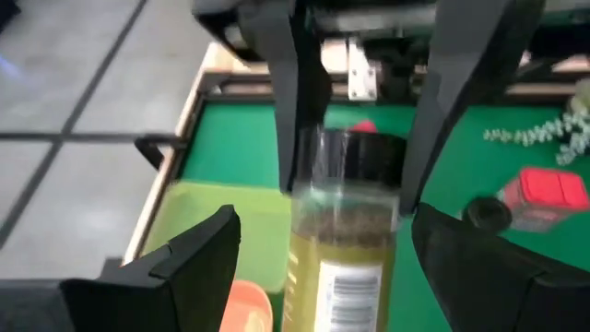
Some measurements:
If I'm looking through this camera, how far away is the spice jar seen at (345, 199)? Approximately 103 millimeters.
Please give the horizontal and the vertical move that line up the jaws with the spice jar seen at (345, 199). Move 6 millimeters right and 10 millimeters up.
